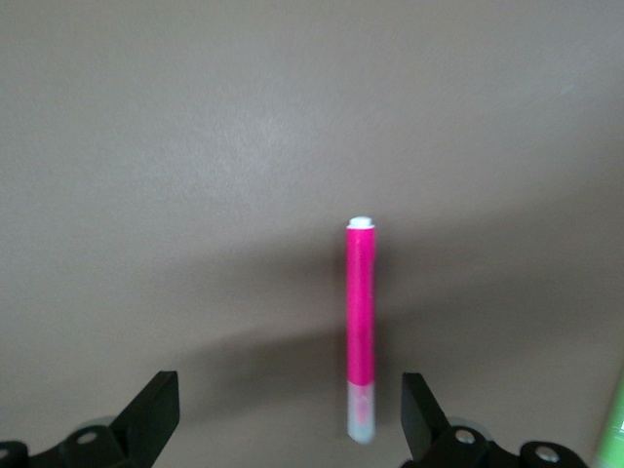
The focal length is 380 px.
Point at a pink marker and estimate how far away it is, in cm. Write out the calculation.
Position in the image: (361, 322)
Edges: (360, 216), (360, 443)
Span in pixels = 443 − 216 = 227 px
True span ≈ 13.6 cm
Depth = focal length × true span ÷ span in pixels = 380 × 13.6 ÷ 227 = 22.8 cm
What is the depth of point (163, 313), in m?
0.215
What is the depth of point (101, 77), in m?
0.200
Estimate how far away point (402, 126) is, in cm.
21.0
